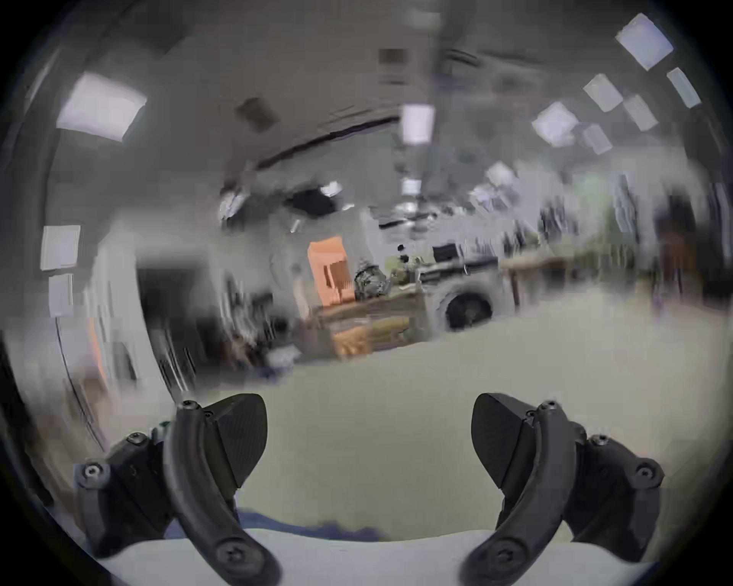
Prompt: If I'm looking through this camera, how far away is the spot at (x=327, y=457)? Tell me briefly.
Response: Estimated at 0.409 metres.

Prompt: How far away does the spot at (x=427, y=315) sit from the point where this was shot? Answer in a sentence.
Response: The camera is 1.497 metres from the spot at (x=427, y=315).

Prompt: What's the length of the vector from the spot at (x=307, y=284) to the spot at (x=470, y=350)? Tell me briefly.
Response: 6.566 metres

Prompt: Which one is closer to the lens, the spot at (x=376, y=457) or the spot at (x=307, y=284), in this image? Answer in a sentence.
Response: The spot at (x=376, y=457) is nearer the lens.

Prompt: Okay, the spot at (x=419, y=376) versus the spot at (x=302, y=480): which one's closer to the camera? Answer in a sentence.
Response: The nearer one is the spot at (x=302, y=480).

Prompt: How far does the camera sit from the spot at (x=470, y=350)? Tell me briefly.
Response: Estimated at 0.661 metres.

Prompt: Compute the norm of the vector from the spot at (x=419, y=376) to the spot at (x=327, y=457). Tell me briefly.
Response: About 0.365 metres apart.

